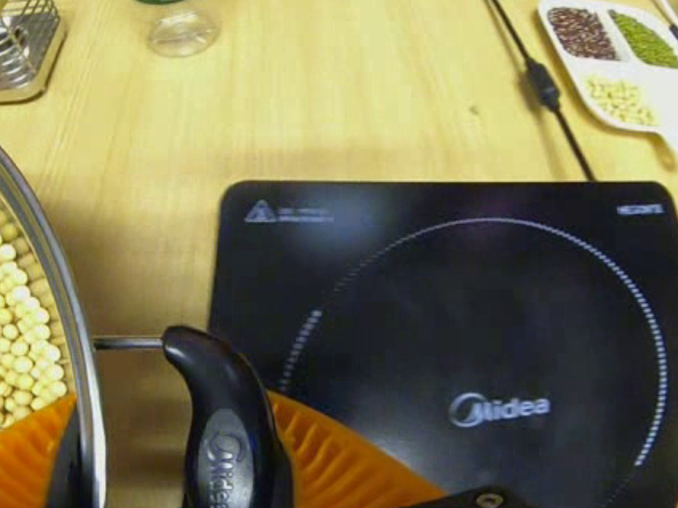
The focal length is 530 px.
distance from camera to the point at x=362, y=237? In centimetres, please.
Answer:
26.3 cm.
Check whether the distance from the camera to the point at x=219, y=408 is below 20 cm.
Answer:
Yes.
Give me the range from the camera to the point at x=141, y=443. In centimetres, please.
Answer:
24.6 cm.
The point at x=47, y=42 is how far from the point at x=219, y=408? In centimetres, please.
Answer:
39.3 cm.
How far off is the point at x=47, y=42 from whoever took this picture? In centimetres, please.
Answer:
34.2 cm.
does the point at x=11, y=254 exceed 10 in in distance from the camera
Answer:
No.
